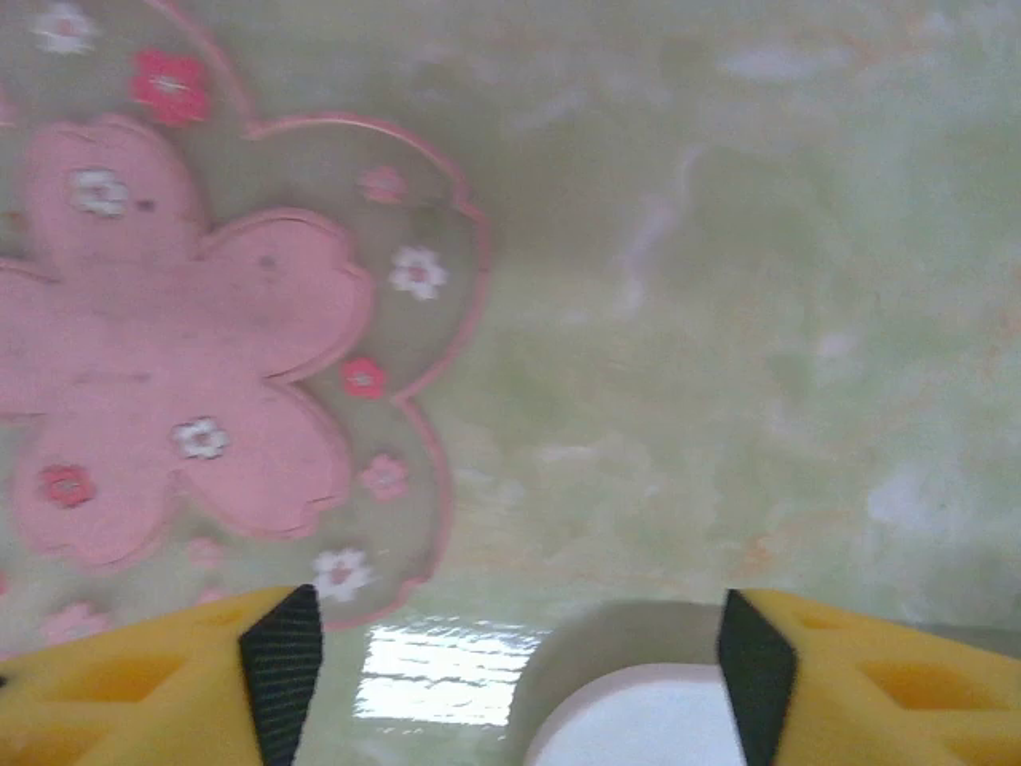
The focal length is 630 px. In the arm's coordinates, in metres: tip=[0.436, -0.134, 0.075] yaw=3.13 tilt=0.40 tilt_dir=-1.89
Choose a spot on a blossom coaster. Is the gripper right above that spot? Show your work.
Blossom coaster: pixel (220, 350)
Going straight down, the gripper lands at: (488, 474)
Offset right in the picture ~ -0.060 m
Offset up in the picture ~ 0.031 m
Picture right, in the arm's axes = (cos(yaw), sin(yaw)) = (cos(3.13), sin(3.13)) = (-1.000, 0.012)
Picture up, in the arm's axes = (-sin(yaw), cos(yaw)) = (-0.012, -1.000)
Move = offset right * picture right + offset up * picture up = -0.060 * (-1.000, 0.012) + 0.031 * (-0.012, -1.000) = (0.060, -0.032) m
New position = tip + move = (0.436, -0.134) + (0.060, -0.032) = (0.496, -0.166) m
Length of the move = sqrt(0.060**2 + (-0.032)**2) = 0.068 m
Lined up (within 0.02 m)? 0.068 >= 0.02, so no
